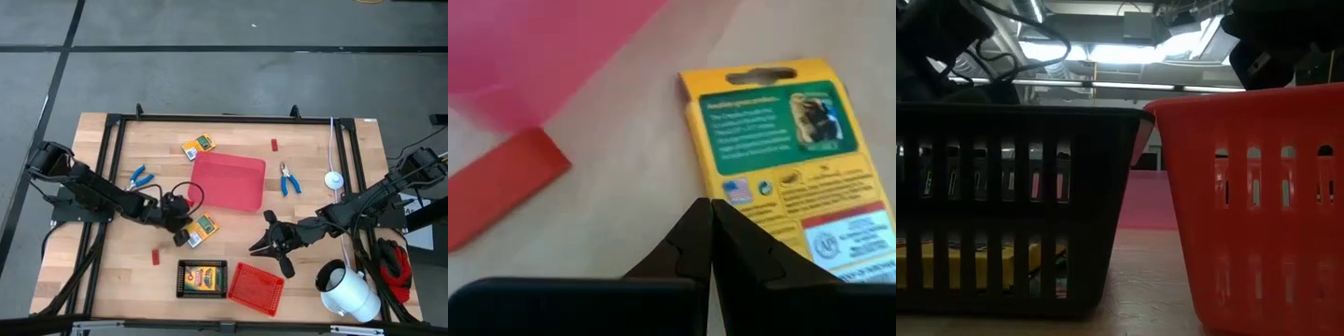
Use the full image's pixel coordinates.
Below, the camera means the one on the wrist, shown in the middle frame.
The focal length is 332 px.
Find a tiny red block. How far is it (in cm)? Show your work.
Pixel: (486, 203)
Endpoints: (469, 165), (502, 216)
Apparent size = √((502 - 469)² + (216 - 165)²) = 61 px
Physical size ≈ 2.1 cm
Distance from the camera = focal length · physical size / apparent size = 332 · 2.1 / 61 = 11.4 cm
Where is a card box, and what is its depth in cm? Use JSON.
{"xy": [787, 163], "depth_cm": 12.9}
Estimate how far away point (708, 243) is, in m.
0.07
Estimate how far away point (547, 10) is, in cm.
14.2
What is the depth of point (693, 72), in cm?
14.0
